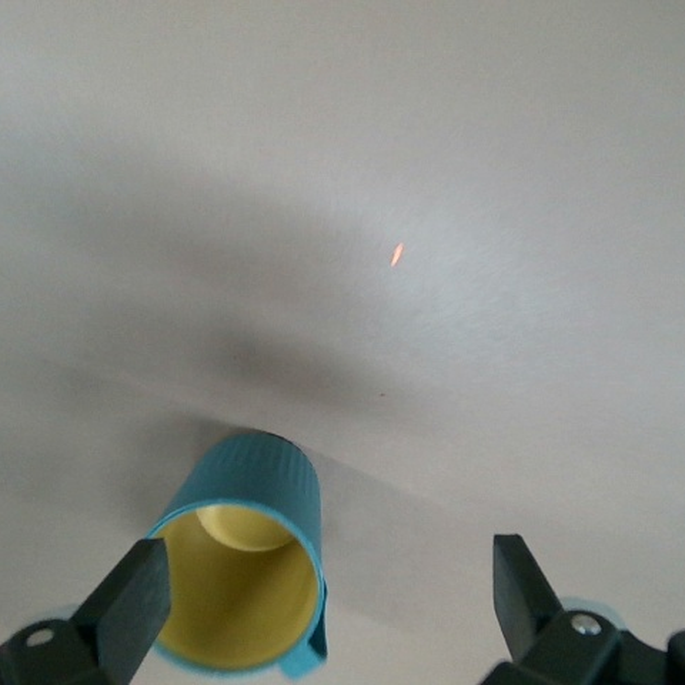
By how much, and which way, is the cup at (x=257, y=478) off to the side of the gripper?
Left by 3.8cm.
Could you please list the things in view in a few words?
A cup, black gripper fingers, a small orange-pink fleck, and a pale surface.
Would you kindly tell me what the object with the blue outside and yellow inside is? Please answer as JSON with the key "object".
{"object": "cup"}
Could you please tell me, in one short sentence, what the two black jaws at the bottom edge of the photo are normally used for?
They are normally used for gripping and holding objects.
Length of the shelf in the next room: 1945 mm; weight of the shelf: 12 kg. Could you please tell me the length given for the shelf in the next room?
The shelf's length is given as 1945 mm.
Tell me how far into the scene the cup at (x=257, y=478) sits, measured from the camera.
25.2cm.
